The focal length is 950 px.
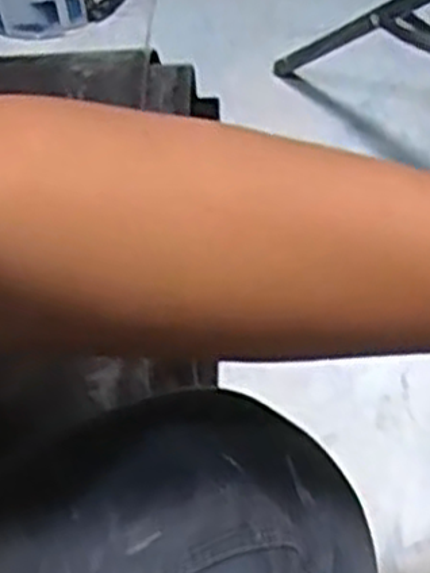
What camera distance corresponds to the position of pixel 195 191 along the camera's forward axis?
30.5 cm

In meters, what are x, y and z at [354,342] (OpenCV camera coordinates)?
(0.050, 0.020, 0.342)

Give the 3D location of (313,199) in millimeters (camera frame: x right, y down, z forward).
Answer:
(32, -28, 320)

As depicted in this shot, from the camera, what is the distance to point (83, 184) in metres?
0.29

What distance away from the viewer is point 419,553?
0.65 metres

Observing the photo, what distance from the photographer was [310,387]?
734 millimetres

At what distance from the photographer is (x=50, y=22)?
1016mm

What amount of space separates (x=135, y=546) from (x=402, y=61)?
2.158 feet

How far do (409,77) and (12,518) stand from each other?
2.186ft

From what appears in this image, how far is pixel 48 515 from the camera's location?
1.324 ft

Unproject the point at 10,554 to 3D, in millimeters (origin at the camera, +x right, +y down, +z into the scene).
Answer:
(-88, 115, 398)

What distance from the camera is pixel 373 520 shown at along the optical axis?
66.8 cm

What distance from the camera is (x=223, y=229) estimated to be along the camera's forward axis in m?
0.31

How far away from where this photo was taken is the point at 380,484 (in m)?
0.69
